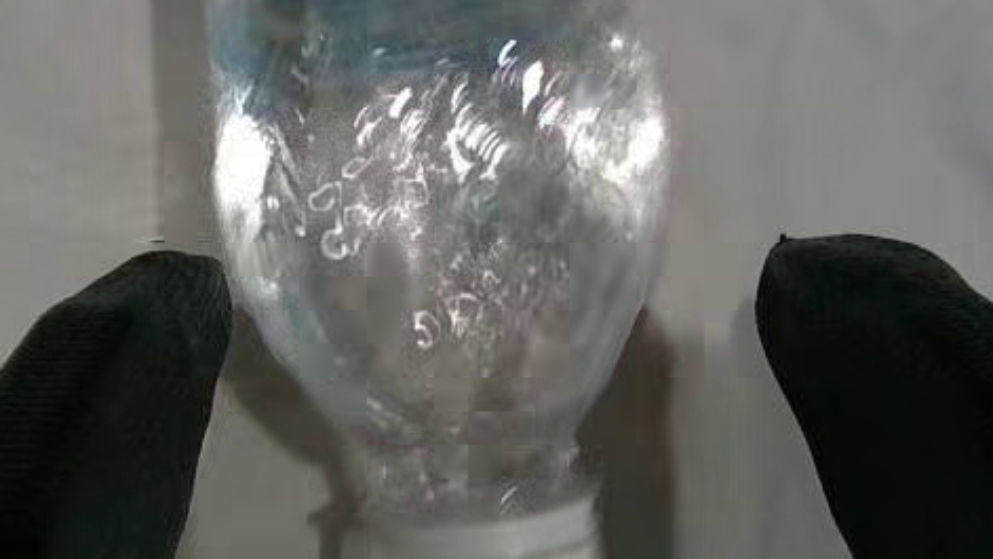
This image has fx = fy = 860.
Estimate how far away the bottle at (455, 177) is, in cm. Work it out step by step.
Physical size ≈ 5.4 cm
Edges: (216, 194), (666, 163)
Size in pixels = sqrt((666 - 216)^2 + (194 - 163)^2) = 451 px
Distance = focal length * physical size / size in pixels = 860 * 5.4 / 451 = 10.3 cm
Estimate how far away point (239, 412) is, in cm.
12.7
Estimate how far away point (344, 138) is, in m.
0.096
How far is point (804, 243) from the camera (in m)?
0.098
